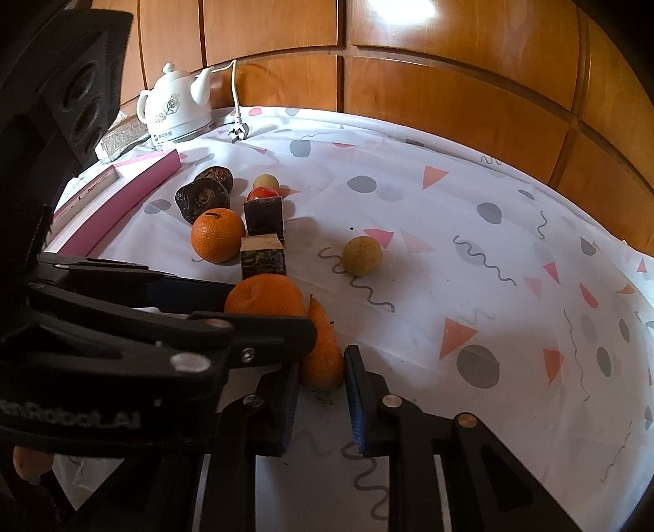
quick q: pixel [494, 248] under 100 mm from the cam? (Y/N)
N
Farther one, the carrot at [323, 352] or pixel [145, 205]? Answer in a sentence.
Given the carrot at [323, 352] and pixel [145, 205], the farther one from the lens is pixel [145, 205].
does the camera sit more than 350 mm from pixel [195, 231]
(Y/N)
N
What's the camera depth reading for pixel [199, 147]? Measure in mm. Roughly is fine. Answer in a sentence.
The distance from the camera to pixel [199, 147] is 315 mm.
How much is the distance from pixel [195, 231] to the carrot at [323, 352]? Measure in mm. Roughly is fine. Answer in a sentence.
The direct distance between pixel [195, 231] and the carrot at [323, 352] works out to 119 mm.
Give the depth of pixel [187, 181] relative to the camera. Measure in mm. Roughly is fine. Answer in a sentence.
By my estimate, pixel [187, 181] is 252 mm from the camera.
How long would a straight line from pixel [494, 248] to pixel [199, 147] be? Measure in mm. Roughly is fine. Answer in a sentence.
Going straight from pixel [494, 248] to pixel [199, 147] covers 411 mm.
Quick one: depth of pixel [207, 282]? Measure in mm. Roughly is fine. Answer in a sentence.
Seen from the camera, pixel [207, 282] lies at a depth of 122 mm.
